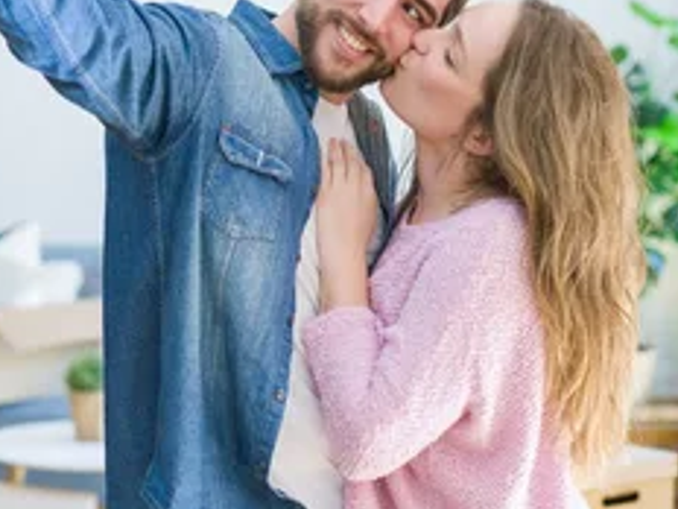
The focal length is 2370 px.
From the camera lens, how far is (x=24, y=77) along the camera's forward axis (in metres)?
6.90

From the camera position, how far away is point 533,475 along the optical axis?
7.11 ft

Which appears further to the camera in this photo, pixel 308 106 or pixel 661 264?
pixel 661 264

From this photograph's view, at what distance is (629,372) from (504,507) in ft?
0.57

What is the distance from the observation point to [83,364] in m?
5.50

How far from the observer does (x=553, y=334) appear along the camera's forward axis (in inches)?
82.3

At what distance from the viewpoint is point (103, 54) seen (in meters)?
1.96

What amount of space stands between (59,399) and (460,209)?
431cm

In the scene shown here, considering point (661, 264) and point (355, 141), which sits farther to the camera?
point (661, 264)

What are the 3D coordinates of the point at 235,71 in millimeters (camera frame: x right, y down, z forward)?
(-90, -158, 2059)

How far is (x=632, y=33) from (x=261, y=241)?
4958 millimetres

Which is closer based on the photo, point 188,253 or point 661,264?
point 188,253

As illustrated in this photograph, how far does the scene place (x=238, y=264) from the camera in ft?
6.76

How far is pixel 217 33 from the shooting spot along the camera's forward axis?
6.78 feet

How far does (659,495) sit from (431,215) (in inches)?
80.0

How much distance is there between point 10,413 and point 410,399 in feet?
14.3

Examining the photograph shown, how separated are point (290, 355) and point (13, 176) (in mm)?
4956

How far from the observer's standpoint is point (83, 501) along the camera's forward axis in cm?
500

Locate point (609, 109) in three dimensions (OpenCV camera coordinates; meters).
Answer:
(0.24, -0.13, 2.12)

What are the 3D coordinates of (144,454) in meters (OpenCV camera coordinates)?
(-0.17, 0.18, 2.10)

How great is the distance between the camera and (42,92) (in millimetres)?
6925
